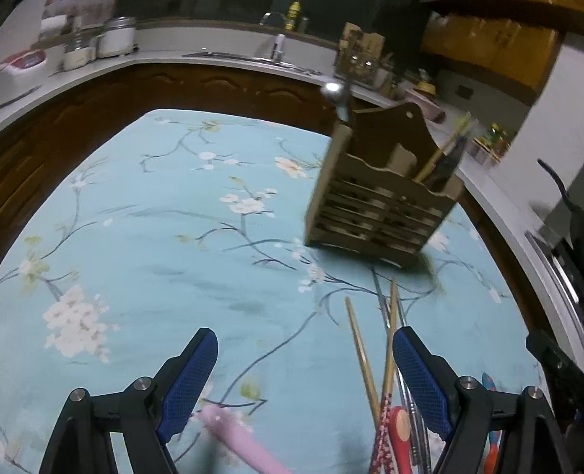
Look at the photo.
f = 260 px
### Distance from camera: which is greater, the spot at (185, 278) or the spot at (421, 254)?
The spot at (421, 254).

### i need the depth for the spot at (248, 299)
About 0.246 meters.

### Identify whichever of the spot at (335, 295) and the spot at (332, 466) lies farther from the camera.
The spot at (335, 295).

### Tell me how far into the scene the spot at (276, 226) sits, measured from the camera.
About 0.335 meters.

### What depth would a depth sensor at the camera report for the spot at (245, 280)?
About 0.262 meters.

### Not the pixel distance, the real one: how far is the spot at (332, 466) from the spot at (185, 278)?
About 0.212 meters.

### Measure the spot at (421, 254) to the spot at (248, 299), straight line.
About 0.279 meters.

